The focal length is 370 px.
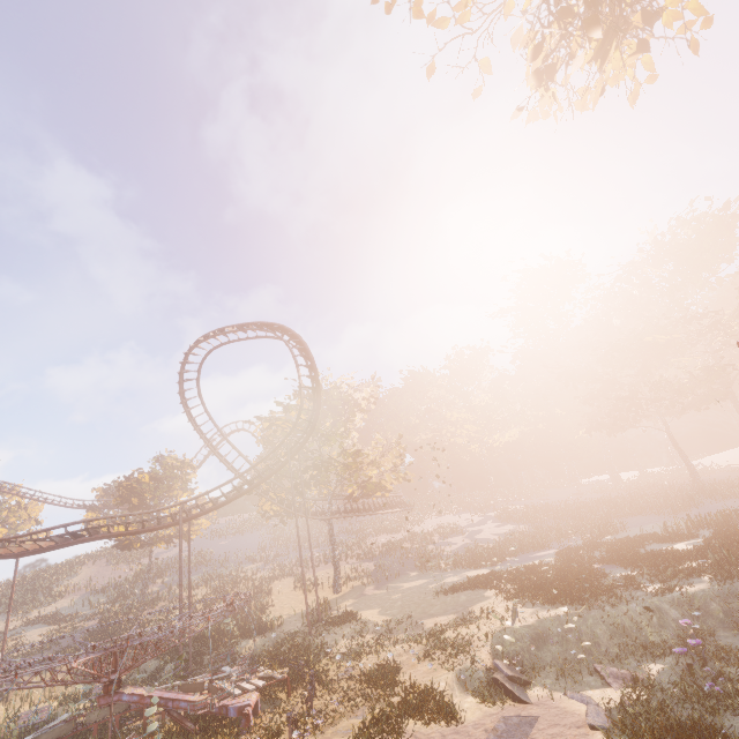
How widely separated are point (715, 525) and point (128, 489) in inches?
2140

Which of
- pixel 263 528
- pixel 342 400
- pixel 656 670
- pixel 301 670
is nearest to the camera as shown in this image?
pixel 656 670

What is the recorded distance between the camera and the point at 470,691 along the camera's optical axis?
1258 centimetres

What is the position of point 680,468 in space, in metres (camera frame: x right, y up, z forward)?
(61.16, -19.40, 72.62)

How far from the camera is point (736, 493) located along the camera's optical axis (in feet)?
122

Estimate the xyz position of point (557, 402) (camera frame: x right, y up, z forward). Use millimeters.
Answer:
(31960, -5605, 62938)

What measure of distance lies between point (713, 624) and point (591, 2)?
69.7 ft

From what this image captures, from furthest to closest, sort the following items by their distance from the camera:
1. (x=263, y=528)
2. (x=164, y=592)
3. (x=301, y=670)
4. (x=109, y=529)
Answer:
(x=263, y=528), (x=164, y=592), (x=109, y=529), (x=301, y=670)

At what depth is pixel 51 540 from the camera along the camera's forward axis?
2288 centimetres

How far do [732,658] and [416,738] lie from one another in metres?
9.46

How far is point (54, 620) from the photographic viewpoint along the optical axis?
3966cm

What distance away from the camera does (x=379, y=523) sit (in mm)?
59438

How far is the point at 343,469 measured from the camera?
33.3m

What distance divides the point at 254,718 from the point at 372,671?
460cm

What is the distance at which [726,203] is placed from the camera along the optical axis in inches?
1871

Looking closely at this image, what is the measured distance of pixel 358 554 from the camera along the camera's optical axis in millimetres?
42656

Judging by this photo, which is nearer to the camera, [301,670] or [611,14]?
[611,14]

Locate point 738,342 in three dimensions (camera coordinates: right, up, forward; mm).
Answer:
(7305, 537, 7316)

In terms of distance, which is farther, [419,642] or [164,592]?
[164,592]

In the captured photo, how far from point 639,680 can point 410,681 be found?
7.09 meters

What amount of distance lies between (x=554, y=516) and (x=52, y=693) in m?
49.1

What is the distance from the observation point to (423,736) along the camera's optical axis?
1068 cm

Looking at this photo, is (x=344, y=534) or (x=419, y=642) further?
(x=344, y=534)
